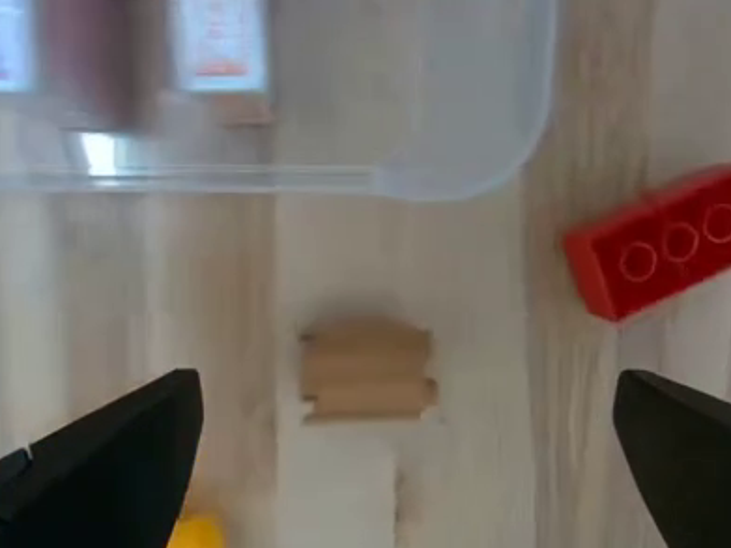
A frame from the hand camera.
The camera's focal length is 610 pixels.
Operator: To get the tool pointing straight at the red brick, which way do I go and by how much?
A. 96 mm to the left, 3 mm up
B. 96 mm to the right, 3 mm up
Robot: B.
Operator: Forward gap along the approach axis between gripper tips and the red brick?
A. 60 mm
B. 105 mm
Robot: B.
